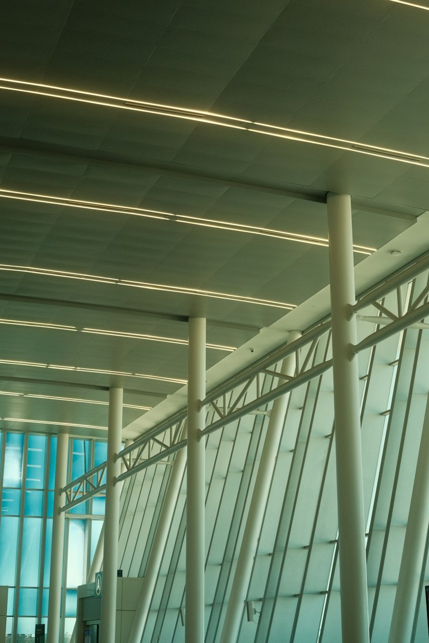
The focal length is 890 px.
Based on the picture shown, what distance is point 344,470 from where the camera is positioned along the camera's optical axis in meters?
15.9

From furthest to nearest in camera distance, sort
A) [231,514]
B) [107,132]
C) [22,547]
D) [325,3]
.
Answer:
[22,547] > [231,514] > [107,132] > [325,3]

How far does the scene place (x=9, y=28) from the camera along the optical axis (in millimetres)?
12288

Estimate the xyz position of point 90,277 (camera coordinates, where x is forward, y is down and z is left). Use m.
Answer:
(21.89, -1.09, 3.07)

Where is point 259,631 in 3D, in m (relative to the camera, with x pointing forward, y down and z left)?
(23.24, 8.05, -1.16)

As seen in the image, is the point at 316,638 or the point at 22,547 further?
the point at 22,547

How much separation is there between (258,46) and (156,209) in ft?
19.2

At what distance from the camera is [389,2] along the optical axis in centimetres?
1162

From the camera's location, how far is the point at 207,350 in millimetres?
27888

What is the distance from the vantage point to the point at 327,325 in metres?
19.6

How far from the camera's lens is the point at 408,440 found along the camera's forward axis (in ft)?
63.4

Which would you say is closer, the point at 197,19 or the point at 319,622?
the point at 197,19

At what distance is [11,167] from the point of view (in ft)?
53.6

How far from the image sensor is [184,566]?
33.4 metres

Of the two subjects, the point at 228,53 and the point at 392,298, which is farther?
the point at 392,298

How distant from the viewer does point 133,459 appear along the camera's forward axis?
42.5 metres

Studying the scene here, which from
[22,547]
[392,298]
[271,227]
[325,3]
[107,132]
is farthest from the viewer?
[22,547]

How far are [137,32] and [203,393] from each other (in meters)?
13.6

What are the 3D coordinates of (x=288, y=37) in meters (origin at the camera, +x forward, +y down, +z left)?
(12.33, -4.00, -1.04)

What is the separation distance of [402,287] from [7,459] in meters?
27.0

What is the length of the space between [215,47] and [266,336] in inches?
585

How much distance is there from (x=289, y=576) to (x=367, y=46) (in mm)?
14825

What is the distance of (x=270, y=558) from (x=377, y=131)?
1395 centimetres
